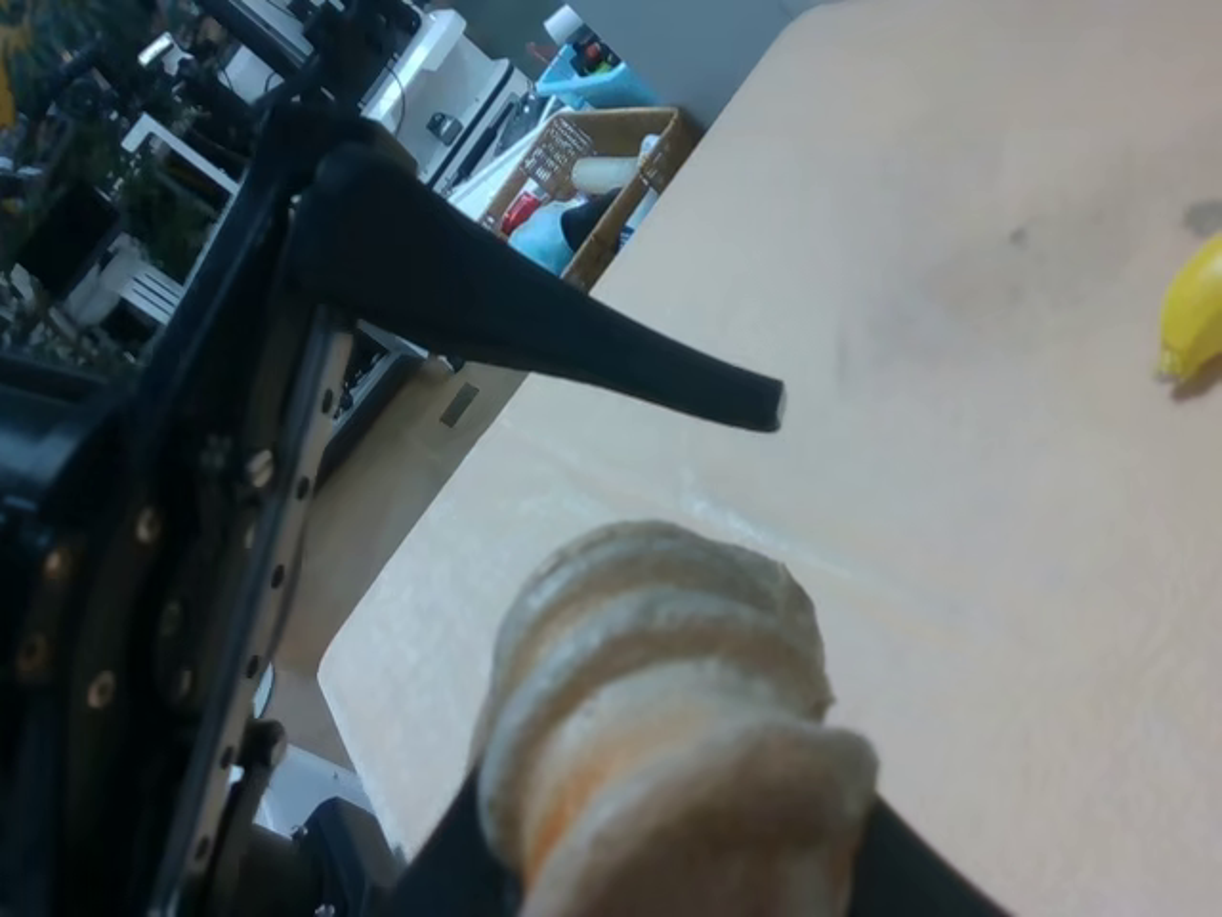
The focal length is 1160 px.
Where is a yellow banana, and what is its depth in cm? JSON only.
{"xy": [1194, 308], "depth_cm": 39.1}
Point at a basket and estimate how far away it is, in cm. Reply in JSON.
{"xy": [568, 159], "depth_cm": 146.6}
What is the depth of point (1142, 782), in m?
0.35
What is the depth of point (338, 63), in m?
2.66
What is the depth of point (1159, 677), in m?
0.36
